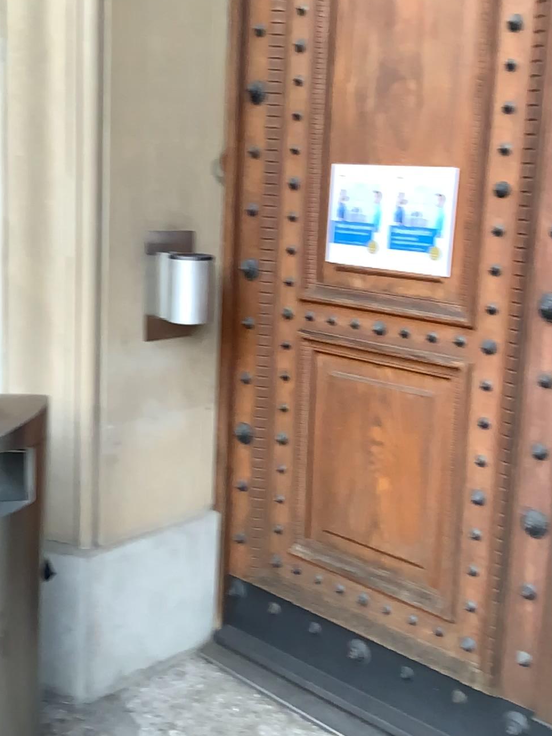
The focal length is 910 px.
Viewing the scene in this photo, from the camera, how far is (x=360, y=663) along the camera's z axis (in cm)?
291

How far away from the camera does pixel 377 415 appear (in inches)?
109

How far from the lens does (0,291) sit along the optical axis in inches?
106

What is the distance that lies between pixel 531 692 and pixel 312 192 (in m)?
1.53

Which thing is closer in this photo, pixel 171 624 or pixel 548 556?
pixel 548 556

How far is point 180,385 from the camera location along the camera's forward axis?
118 inches

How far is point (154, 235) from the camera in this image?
9.24 feet

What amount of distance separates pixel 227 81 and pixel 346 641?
1.81m

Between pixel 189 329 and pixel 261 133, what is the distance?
674 millimetres

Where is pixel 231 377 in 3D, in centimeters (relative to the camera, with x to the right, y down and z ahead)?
(-15, 3, 304)

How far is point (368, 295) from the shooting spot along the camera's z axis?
2.74m

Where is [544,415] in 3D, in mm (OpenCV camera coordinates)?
(696, 121, 2426)

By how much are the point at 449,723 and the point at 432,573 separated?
425 mm

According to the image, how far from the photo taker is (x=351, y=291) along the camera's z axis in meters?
2.77

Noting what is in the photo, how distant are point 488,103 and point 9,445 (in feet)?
5.08

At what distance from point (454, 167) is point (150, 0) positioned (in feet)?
3.40

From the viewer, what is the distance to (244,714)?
113 inches

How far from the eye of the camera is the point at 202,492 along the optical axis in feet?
10.4

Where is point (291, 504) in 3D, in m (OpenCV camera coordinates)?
(0.05, 0.45, 3.05)
